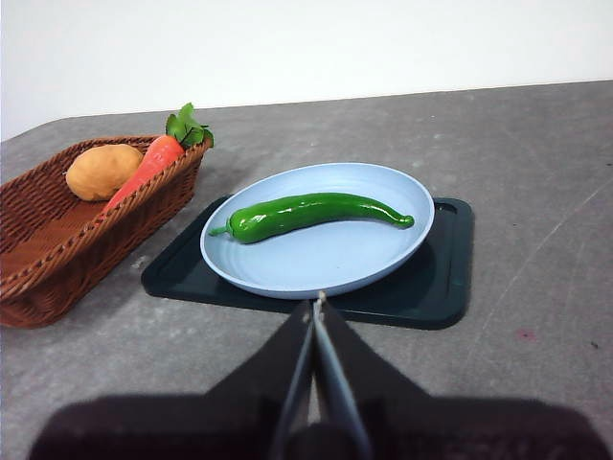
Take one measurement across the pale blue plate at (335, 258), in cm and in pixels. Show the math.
Real size ≈ 18.6 cm
Opposite edges: (202, 253), (433, 210)
Size in pixels = √((433 − 202)² + (253 − 210)²) = 235 px
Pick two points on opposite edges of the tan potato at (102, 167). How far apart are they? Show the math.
Real size ≈ 7.7 cm
Opposite edges: (77, 194), (125, 144)
Size in pixels = √((125 − 77)² + (194 − 144)²) = 69 px
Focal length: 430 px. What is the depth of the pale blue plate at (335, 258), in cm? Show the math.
Distance = focal length × real size / size in pixels = 430 × 18.6 / 235 = 34.0 cm
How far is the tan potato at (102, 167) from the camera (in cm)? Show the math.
Distance = focal length × real size / size in pixels = 430 × 7.7 / 69 = 48.0 cm
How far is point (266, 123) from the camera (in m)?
0.709
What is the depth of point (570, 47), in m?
0.616
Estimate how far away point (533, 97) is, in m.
0.609
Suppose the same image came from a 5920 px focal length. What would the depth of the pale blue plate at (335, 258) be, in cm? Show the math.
Distance = focal length × real size / size in pixels = 5920 × 18.6 / 235 = 468.6 cm
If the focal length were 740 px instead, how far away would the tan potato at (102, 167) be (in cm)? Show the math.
Distance = focal length × real size / size in pixels = 740 × 7.7 / 69 = 82.6 cm
